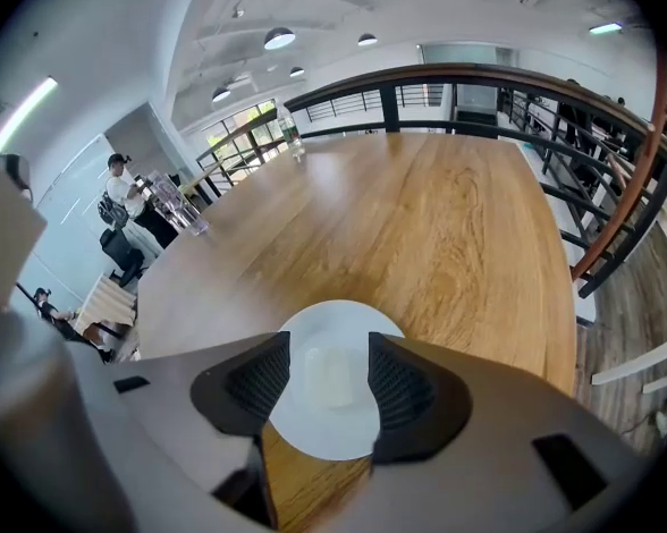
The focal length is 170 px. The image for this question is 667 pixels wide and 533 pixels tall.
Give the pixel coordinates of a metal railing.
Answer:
(465, 82)

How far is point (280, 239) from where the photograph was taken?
1.012 feet

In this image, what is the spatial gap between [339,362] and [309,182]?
423 millimetres

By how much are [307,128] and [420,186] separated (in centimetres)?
723.7

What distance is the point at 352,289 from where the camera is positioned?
208mm

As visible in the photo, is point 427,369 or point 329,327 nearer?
point 427,369

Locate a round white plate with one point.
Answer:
(320,434)

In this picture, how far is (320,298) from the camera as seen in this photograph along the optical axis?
213 mm

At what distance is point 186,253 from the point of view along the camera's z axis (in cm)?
41.4

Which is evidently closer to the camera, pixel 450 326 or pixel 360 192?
pixel 450 326

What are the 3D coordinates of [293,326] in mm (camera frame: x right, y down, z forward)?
(-46, 68, 189)

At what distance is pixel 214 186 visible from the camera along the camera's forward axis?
192.8 cm

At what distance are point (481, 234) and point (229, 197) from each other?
744 mm

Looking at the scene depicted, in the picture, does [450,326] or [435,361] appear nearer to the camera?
[435,361]

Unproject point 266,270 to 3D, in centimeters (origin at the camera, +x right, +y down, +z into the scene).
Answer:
(-11.2, 0.8, 27.2)

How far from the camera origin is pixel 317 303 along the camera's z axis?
212mm

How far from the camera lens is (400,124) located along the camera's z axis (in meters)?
0.566

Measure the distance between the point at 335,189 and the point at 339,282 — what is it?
23.7 cm

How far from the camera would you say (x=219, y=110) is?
10.295ft
